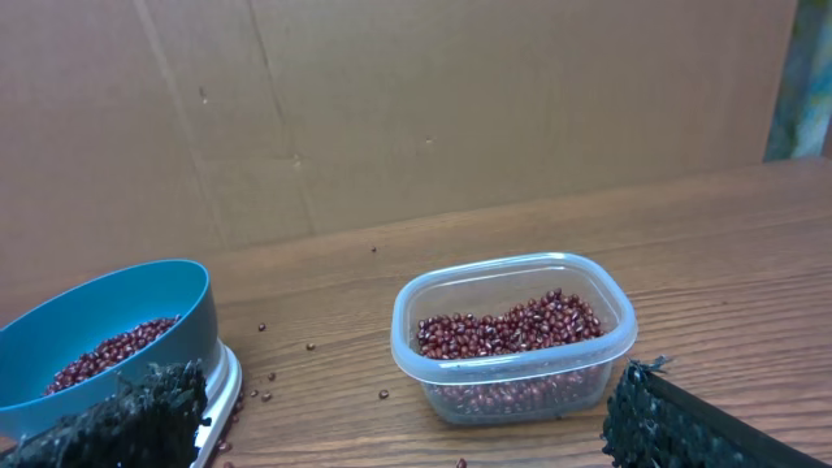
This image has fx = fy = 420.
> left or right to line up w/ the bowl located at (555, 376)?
right
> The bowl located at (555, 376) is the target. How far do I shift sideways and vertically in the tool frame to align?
88 mm right; 119 mm down
